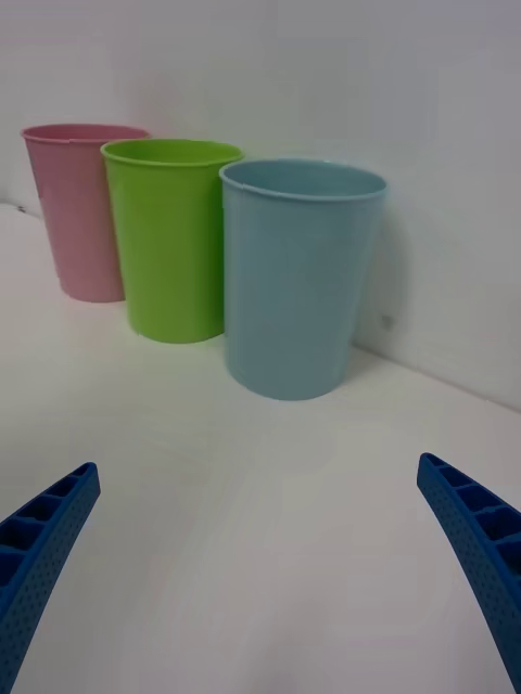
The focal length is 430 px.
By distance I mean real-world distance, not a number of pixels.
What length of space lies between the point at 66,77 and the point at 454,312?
69.4cm

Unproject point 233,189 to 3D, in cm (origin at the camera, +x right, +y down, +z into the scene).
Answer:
(-1.9, -14.1, 37.2)

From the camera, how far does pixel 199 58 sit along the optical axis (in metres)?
0.53

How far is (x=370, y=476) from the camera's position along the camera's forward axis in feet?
1.28

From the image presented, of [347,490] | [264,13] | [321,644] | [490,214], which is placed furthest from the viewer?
[264,13]

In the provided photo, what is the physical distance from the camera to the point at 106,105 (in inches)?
25.82

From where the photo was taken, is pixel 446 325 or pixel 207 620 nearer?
pixel 207 620

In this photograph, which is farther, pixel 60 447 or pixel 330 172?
pixel 330 172

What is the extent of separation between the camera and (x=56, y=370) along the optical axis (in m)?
0.49

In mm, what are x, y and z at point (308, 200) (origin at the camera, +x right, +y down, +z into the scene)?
(42, -121, 342)

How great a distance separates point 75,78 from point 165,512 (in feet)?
2.25

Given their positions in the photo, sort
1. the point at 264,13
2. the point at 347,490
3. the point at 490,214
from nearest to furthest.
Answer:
1. the point at 347,490
2. the point at 490,214
3. the point at 264,13

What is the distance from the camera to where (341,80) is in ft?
1.46

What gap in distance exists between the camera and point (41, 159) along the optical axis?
1.729ft

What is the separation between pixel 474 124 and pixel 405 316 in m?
0.21

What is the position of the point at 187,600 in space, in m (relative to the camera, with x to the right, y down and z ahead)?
(-0.047, 0.172, 0.291)

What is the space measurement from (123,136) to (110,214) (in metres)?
0.16

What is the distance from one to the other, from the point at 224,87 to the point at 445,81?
26.6 centimetres

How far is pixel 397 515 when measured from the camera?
1.170 feet

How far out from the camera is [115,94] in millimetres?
635

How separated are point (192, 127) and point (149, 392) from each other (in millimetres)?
370

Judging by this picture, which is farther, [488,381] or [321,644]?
[488,381]

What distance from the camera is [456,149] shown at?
0.41 meters
